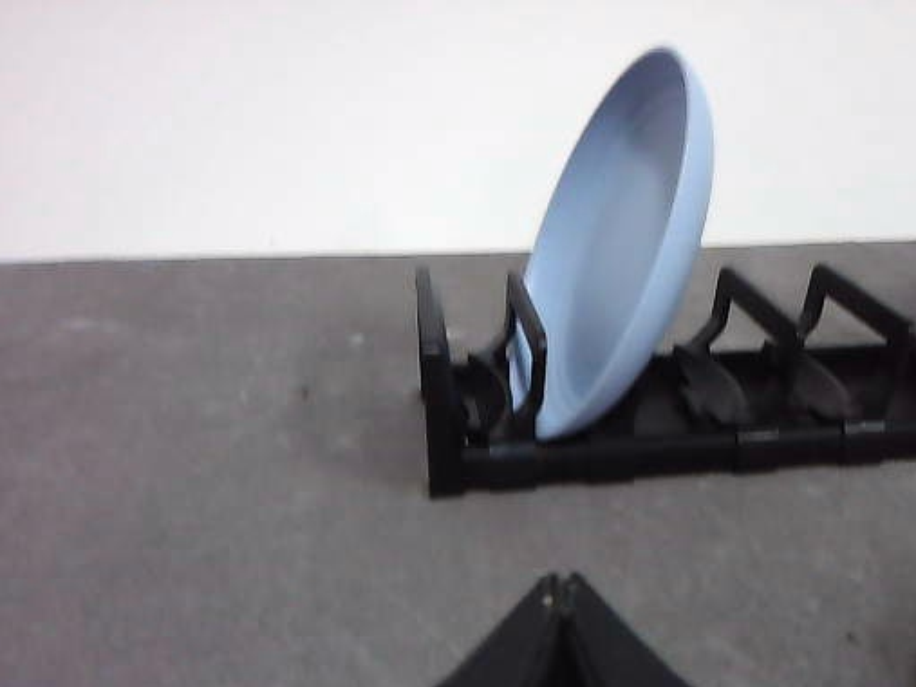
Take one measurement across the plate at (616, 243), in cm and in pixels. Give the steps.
Physical size: about 17.6 cm
Opposite edges: (548, 439), (682, 59)
Size in the image = sqrt((682 - 548)^2 + (439 - 59)^2) = 403 px
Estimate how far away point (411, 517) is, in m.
0.372
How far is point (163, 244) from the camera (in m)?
0.674
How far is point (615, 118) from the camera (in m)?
0.440
